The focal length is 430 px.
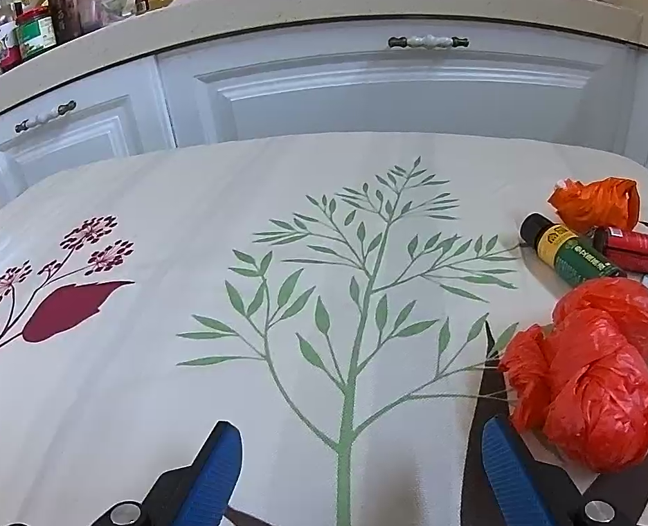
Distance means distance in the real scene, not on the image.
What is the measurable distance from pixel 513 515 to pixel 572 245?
0.16 meters

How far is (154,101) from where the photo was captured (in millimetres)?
574

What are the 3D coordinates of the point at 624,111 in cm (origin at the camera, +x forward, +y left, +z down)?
(61.9, -55.0, -31.1)

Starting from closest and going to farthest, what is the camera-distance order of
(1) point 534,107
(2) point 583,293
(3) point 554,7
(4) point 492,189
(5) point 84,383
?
(2) point 583,293 < (5) point 84,383 < (4) point 492,189 < (3) point 554,7 < (1) point 534,107

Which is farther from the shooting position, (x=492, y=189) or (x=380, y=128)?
(x=380, y=128)

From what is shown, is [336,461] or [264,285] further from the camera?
[264,285]

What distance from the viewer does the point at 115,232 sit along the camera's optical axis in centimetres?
31.6

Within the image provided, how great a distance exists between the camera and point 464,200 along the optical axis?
0.942ft

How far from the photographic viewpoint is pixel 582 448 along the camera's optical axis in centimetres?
10.0

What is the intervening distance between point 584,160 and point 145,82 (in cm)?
57.7

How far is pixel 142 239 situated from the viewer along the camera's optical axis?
29.6 centimetres

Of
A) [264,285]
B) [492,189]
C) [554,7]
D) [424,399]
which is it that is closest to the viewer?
[424,399]

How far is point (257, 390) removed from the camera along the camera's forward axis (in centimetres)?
16.9

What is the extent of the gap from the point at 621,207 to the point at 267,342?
21.7 cm

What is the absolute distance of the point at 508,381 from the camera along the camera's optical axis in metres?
0.14

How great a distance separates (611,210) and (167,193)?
345mm

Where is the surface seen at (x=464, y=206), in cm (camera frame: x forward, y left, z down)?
(27.9, -9.5, -4.0)

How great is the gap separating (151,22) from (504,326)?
1.942ft

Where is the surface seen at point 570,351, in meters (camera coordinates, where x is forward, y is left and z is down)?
(0.119, -0.079, 0.027)

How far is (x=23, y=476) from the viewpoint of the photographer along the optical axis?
13.7 cm

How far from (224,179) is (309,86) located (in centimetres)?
30.6

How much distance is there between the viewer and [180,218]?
31.3 cm
